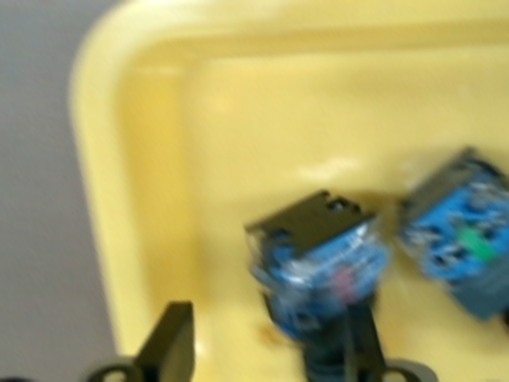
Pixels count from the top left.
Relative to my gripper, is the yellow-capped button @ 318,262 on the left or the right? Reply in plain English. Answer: The answer is right.
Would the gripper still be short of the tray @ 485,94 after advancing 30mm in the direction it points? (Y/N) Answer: N.
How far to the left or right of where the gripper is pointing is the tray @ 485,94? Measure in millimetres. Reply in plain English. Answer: 68mm right, approximately.
